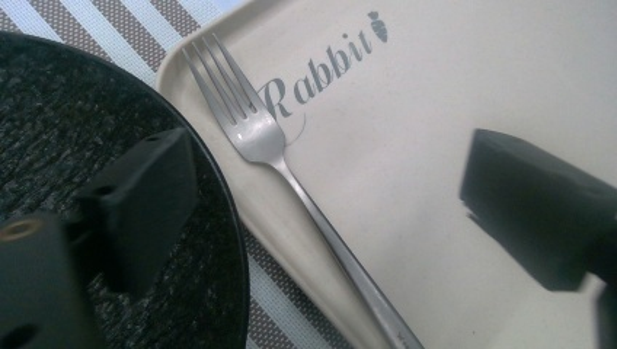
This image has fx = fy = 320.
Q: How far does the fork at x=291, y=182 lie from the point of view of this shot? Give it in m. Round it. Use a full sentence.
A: From the viewpoint of this photo, the fork at x=291, y=182 is 0.15 meters away.
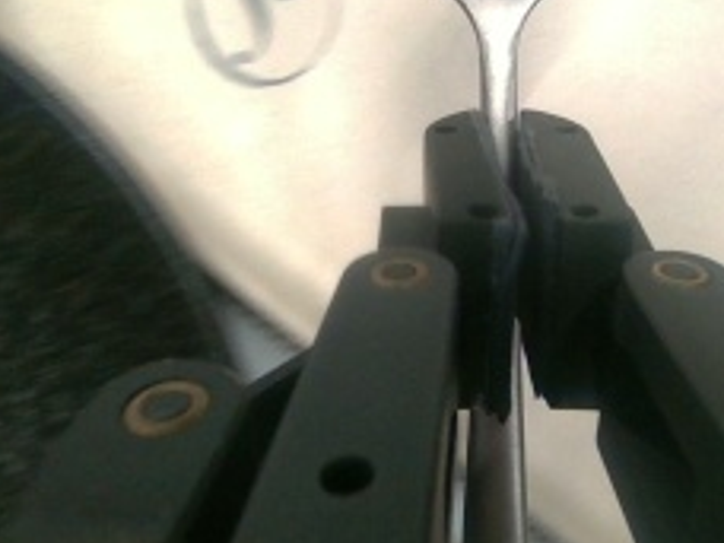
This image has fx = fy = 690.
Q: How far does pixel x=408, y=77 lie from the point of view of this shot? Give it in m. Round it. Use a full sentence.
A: From the viewpoint of this photo, pixel x=408, y=77 is 0.14 meters away.
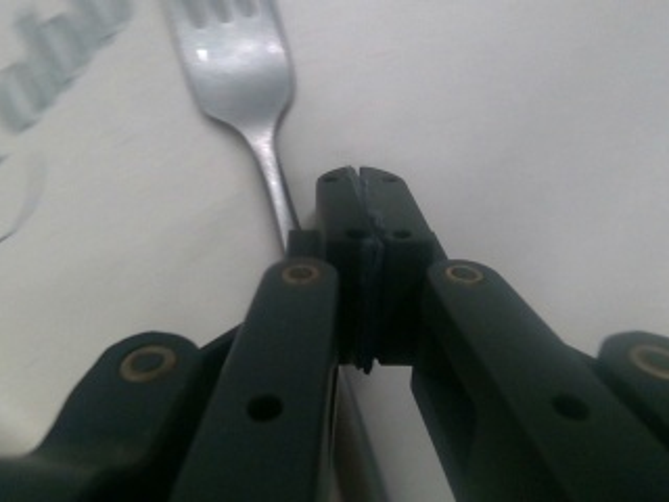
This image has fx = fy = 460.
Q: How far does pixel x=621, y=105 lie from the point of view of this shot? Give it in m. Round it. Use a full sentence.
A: From the viewpoint of this photo, pixel x=621, y=105 is 0.12 meters away.
